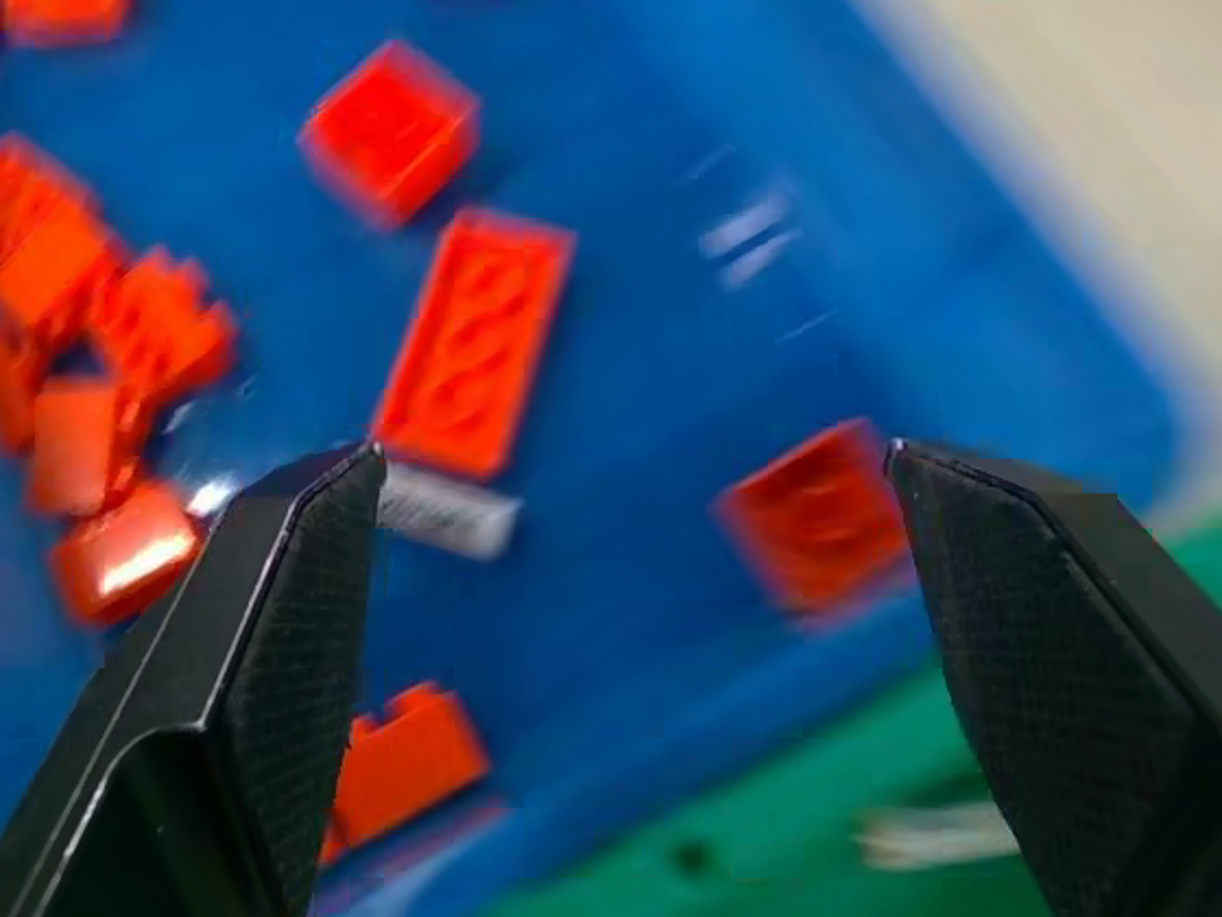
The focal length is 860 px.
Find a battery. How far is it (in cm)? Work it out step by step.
Position in the image: (448, 514)
Edges: (435, 547), (456, 479)
Span in pixels = √((456 − 435)² + (547 − 479)²) = 71 px
Physical span ≈ 1.6 cm
Distance from the camera = focal length × physical span ÷ span in pixels = 860 × 1.6 ÷ 71 = 19.4 cm
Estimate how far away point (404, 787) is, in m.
0.172
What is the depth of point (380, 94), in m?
0.226
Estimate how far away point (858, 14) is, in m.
0.175
